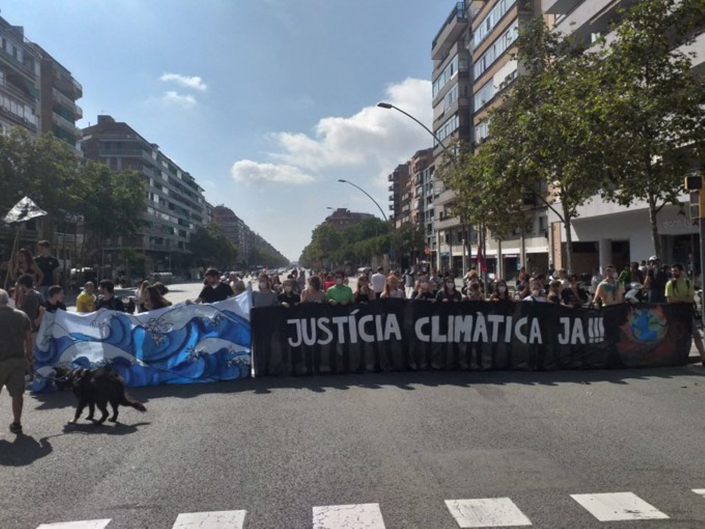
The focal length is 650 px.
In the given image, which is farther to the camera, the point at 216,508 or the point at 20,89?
the point at 20,89

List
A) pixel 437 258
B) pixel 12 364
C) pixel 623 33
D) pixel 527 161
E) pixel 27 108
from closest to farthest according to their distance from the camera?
pixel 12 364
pixel 623 33
pixel 527 161
pixel 27 108
pixel 437 258

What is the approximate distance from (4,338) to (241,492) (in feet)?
12.6

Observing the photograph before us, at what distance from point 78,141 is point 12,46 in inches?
767

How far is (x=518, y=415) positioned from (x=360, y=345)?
3.78 meters

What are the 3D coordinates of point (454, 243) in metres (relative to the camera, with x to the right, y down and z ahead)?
(11.02, -2.29, 70.31)

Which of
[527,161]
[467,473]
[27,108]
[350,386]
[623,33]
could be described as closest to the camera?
[467,473]

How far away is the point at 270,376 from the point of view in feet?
35.6

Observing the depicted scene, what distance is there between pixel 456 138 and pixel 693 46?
1344 cm

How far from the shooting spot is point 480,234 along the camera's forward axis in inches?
1291

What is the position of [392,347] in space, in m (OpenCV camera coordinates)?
(0.68, 1.42, 11.13)

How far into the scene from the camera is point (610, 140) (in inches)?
591

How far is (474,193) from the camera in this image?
29375mm

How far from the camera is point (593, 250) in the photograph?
3934 centimetres

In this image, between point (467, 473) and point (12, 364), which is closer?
point (467, 473)

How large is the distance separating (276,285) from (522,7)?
32.4 m

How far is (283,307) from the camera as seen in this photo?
1109 centimetres

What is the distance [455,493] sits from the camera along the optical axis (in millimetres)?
5109

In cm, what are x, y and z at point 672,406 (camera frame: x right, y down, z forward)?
(409, 181, 834)

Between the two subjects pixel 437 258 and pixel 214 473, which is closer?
pixel 214 473

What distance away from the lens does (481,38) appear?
170 ft

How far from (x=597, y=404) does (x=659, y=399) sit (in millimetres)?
1003

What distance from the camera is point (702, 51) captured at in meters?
23.9
